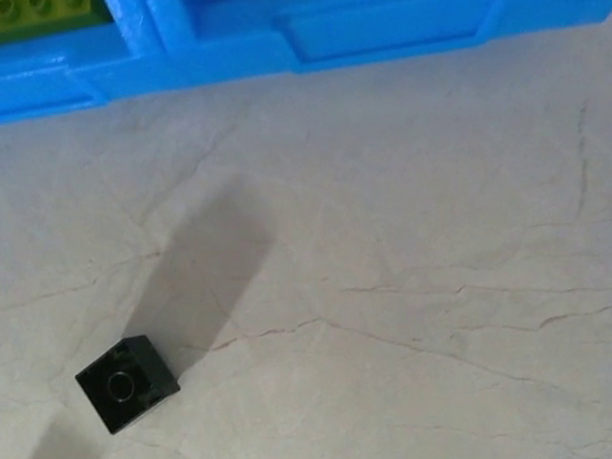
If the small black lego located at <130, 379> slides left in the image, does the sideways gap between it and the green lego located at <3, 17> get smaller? yes
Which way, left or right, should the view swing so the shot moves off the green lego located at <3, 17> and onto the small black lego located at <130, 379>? right
